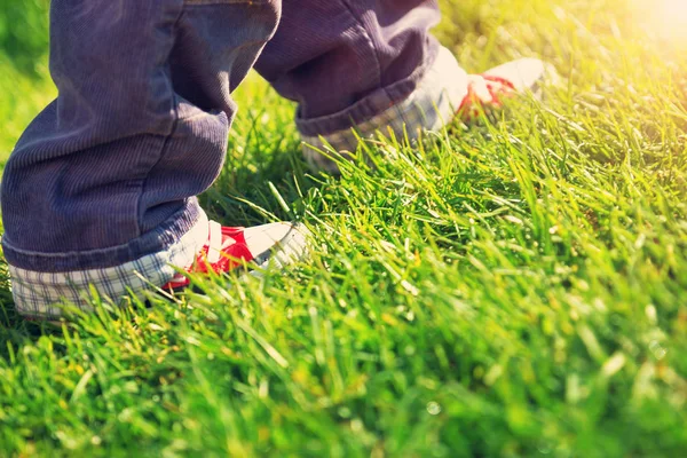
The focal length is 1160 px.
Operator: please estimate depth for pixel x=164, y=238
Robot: Roughly 602 mm
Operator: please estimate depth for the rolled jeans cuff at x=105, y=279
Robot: Roughly 594 mm
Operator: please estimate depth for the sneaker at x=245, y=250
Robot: Roughly 621 mm
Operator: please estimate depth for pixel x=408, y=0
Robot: Roughly 721 mm
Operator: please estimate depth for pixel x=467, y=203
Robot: Roughly 607 mm
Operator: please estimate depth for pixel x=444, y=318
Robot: Roughly 503 mm
